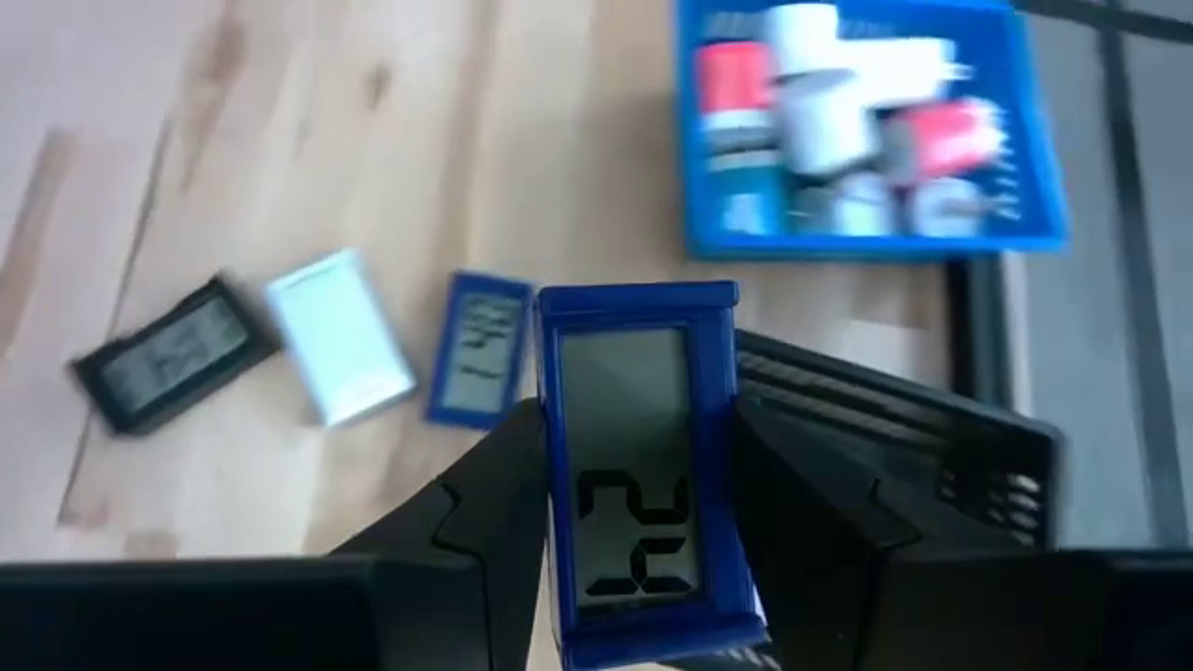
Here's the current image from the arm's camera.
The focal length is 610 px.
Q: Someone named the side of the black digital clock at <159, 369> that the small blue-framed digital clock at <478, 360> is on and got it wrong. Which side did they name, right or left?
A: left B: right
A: A
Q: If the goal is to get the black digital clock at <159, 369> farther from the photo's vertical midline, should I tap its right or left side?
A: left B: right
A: B
